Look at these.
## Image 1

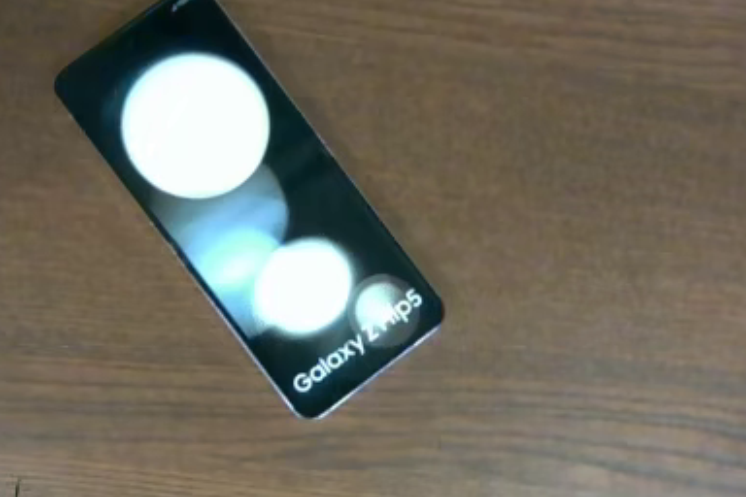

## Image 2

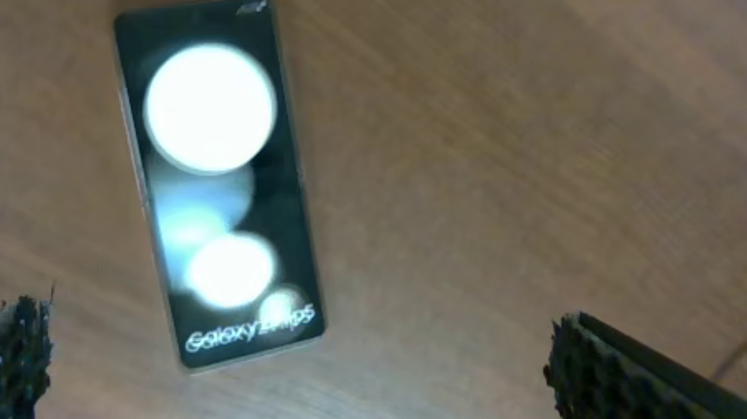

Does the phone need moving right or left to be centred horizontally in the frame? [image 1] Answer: Right
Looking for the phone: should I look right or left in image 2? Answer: Left
